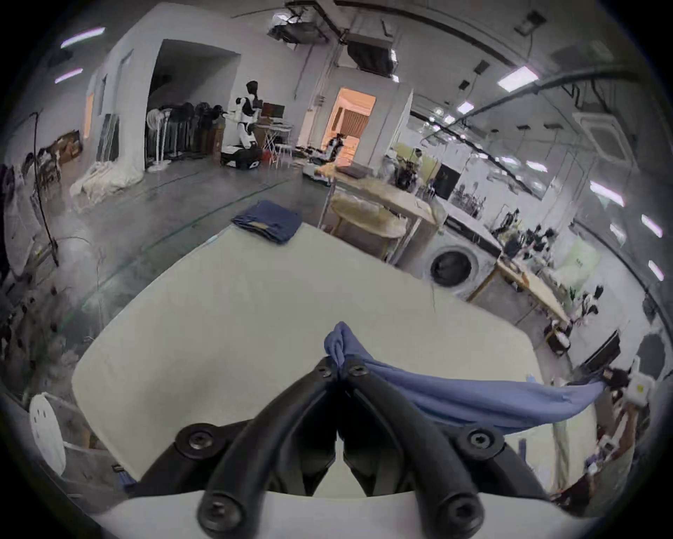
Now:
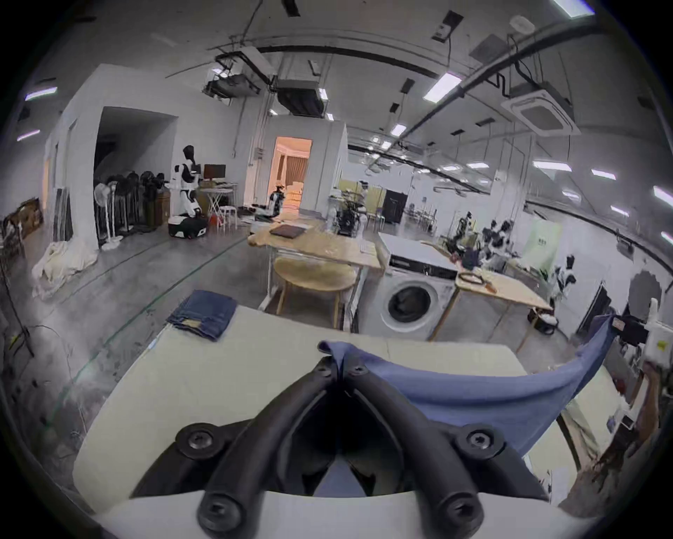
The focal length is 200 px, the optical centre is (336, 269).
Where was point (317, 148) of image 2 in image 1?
[380, 107]
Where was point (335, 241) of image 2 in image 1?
[394, 190]
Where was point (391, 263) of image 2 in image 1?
[445, 223]
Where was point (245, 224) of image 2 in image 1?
[297, 165]
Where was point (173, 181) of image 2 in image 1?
[232, 113]
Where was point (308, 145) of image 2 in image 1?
[371, 102]
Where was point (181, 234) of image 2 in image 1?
[233, 163]
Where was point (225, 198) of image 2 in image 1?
[280, 138]
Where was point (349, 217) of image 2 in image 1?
[405, 176]
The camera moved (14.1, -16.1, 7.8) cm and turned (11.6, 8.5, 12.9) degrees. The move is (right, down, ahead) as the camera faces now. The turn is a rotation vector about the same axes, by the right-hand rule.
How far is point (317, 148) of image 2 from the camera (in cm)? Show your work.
Same point in image 1: (380, 107)
Lens distortion: too large to triangulate
Estimated depth ≈ 525.1 cm
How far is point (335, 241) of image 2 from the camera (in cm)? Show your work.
Same point in image 1: (394, 190)
Lens distortion: too large to triangulate
Estimated depth ≈ 170.0 cm
